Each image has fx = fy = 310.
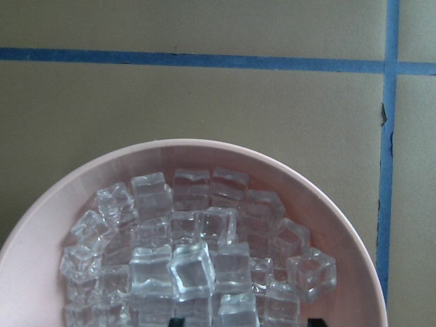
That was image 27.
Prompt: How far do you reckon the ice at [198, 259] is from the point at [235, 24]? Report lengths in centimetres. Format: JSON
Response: {"estimate_cm": 18.2}

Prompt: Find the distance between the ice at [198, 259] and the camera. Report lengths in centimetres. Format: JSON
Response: {"estimate_cm": 19.2}

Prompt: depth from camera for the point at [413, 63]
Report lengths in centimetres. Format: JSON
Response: {"estimate_cm": 25.4}

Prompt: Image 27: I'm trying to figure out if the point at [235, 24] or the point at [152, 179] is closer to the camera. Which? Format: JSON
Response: {"estimate": "point at [152, 179]"}

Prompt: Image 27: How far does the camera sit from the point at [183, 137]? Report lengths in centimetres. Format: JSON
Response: {"estimate_cm": 25.4}

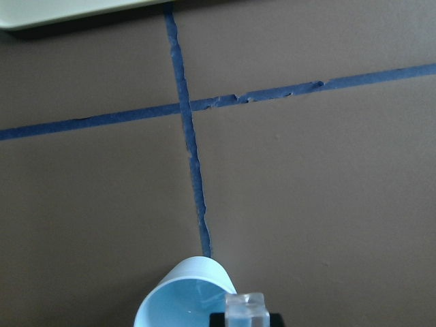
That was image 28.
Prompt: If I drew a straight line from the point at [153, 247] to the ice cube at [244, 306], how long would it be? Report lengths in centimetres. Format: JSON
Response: {"estimate_cm": 16.4}

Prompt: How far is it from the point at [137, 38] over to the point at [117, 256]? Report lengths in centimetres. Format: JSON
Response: {"estimate_cm": 20.5}

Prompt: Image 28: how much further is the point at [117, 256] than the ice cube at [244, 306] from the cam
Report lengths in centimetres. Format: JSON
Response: {"estimate_cm": 14.7}

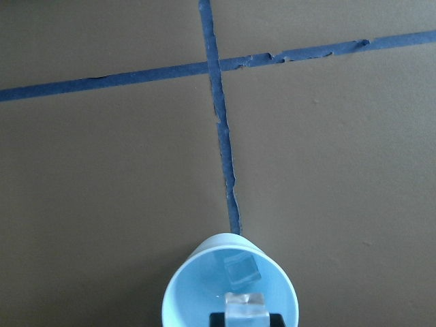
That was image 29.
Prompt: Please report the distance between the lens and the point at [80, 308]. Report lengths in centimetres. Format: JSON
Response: {"estimate_cm": 25.9}

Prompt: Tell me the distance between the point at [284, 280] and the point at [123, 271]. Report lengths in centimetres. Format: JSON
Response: {"estimate_cm": 14.0}

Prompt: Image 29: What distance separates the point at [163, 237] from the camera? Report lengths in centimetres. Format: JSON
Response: {"estimate_cm": 26.1}

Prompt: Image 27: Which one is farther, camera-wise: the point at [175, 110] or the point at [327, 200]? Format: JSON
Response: {"estimate": "point at [175, 110]"}

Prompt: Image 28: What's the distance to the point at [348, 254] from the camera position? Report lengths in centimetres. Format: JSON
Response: {"estimate_cm": 29.4}

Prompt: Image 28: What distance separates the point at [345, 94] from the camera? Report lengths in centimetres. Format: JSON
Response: {"estimate_cm": 29.5}

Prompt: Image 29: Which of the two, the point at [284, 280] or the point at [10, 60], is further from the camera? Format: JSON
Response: {"estimate": "point at [10, 60]"}

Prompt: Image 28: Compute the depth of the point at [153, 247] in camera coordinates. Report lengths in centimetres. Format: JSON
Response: {"estimate_cm": 29.3}

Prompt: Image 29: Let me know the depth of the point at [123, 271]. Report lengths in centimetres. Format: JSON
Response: {"estimate_cm": 26.0}

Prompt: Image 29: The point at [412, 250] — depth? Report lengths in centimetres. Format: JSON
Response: {"estimate_cm": 26.3}

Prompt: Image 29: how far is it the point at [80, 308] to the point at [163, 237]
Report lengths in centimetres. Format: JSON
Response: {"estimate_cm": 9.0}

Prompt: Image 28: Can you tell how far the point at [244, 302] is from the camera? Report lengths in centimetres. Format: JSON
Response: {"estimate_cm": 14.9}

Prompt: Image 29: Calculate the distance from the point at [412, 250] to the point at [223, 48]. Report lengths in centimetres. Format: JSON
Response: {"estimate_cm": 23.2}

